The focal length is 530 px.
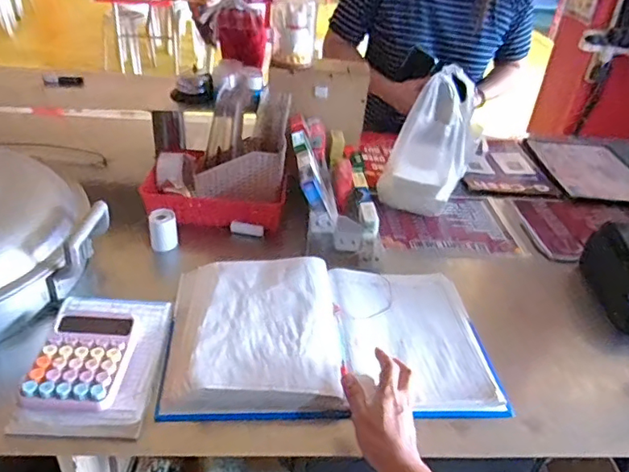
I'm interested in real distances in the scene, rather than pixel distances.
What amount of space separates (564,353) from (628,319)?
0.14 metres

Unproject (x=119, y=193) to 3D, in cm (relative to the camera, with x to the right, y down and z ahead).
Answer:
(-33.8, -7.3, 92.0)

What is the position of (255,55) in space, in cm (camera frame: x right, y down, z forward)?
(-12.0, -36.9, 108.7)

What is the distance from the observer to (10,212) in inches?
30.10

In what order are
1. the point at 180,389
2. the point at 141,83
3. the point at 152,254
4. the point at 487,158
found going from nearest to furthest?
the point at 180,389
the point at 152,254
the point at 141,83
the point at 487,158

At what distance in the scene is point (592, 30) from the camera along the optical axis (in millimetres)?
1877

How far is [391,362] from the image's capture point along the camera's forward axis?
2.091ft

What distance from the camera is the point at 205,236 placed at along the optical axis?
0.98 metres

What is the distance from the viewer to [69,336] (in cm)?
68.9

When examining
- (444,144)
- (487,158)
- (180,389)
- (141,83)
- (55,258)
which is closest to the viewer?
(180,389)

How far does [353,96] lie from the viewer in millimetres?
1066

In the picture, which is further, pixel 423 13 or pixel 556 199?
pixel 423 13

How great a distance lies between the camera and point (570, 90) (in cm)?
201.1

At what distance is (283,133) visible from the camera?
0.98 m

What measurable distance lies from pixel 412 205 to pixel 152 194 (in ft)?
1.65

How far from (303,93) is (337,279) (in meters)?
0.42

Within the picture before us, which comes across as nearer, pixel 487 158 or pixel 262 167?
pixel 262 167

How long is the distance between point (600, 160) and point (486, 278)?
664 mm

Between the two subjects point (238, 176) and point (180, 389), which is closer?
point (180, 389)

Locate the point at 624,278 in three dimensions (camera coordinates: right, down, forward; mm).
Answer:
(485, 66, 843)

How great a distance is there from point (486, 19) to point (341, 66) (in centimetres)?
53.7

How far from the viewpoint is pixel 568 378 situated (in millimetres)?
742

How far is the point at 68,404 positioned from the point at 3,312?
19.1 centimetres
